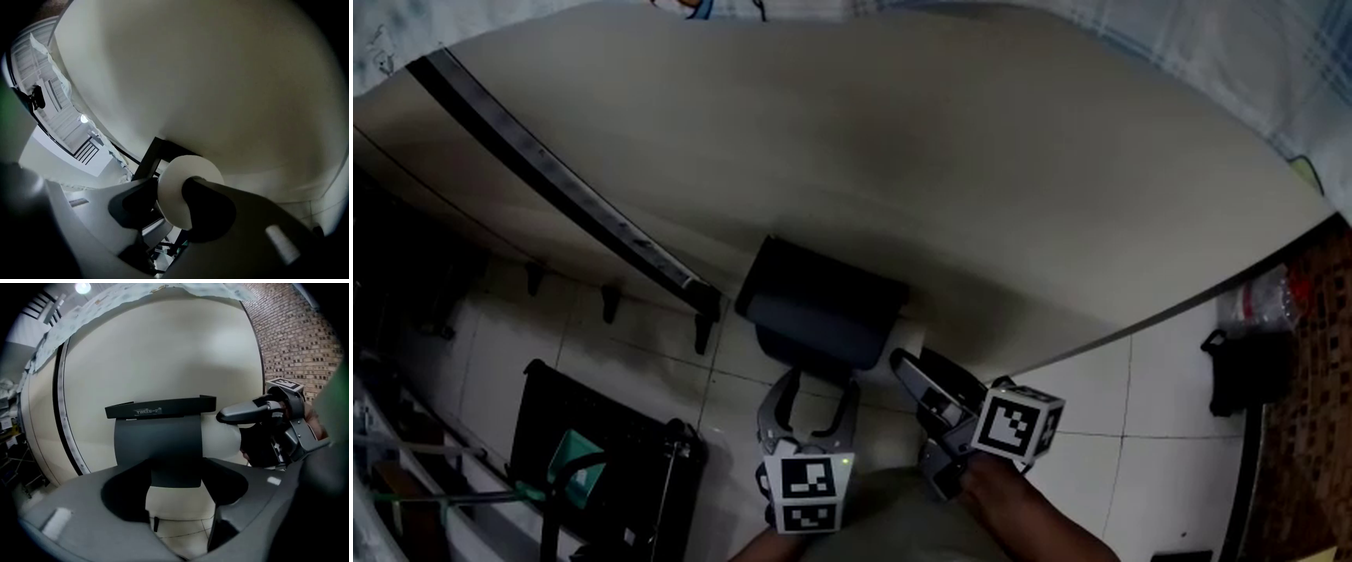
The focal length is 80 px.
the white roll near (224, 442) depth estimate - 10.9 centimetres.
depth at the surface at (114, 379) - 19.3 centimetres.
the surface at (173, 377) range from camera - 18.6 centimetres.
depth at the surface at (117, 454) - 11.3 centimetres.
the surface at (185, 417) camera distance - 10.5 centimetres.
